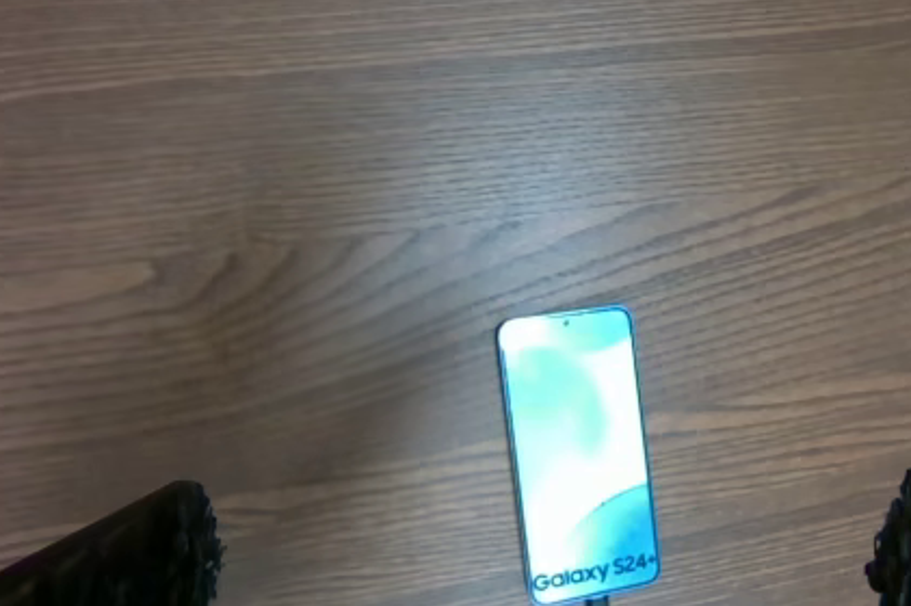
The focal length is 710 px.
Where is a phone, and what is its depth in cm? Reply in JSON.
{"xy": [589, 539], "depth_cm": 38.9}
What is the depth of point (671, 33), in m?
0.41
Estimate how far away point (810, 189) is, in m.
0.43
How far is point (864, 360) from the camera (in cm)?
43.7
